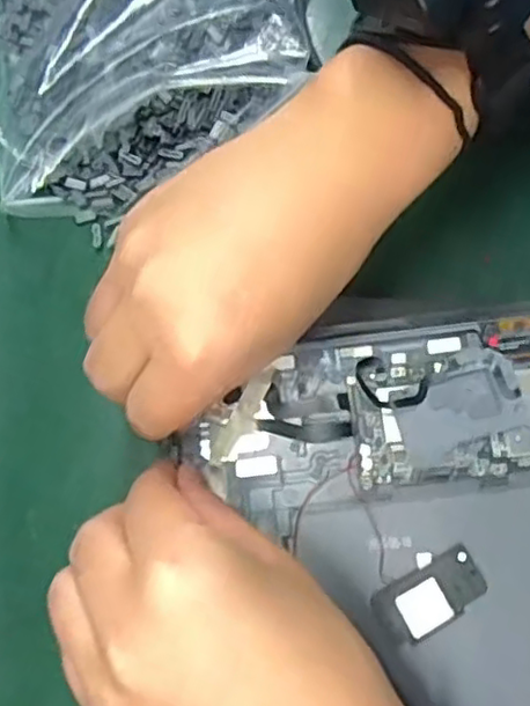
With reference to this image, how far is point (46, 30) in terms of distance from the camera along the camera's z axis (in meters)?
0.348

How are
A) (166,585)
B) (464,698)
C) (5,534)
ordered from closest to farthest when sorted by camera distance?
(166,585)
(464,698)
(5,534)

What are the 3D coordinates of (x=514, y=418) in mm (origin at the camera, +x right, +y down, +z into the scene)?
(94, 24, 279)

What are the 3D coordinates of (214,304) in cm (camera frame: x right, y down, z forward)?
(-1.5, -1.4, 21.6)

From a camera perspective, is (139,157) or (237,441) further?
(139,157)

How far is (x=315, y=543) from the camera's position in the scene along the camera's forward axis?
283mm

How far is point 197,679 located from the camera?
20.1 centimetres

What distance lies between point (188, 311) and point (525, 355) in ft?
0.475

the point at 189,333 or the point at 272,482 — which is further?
the point at 272,482

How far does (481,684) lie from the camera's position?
0.270 m

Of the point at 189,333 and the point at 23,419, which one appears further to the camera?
the point at 23,419

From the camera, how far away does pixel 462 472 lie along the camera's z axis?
0.283 meters

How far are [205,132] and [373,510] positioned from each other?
18.2 centimetres

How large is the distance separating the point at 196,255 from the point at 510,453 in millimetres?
147

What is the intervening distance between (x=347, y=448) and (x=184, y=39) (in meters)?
0.202

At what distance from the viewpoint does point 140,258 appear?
0.221m

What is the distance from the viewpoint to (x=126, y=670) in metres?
0.204

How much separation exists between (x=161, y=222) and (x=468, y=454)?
0.146 metres

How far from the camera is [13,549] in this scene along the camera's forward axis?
0.308m

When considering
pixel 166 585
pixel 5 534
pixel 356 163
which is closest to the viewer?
pixel 166 585

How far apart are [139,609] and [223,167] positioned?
128 mm

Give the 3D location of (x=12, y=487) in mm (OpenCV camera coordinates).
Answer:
(-103, 54, 314)

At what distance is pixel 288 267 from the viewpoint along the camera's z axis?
22.1cm
